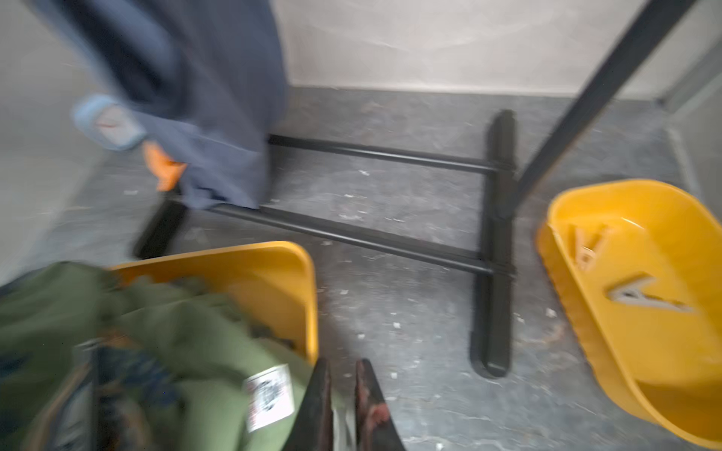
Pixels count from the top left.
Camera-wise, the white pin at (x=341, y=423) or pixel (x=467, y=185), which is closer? the white pin at (x=341, y=423)
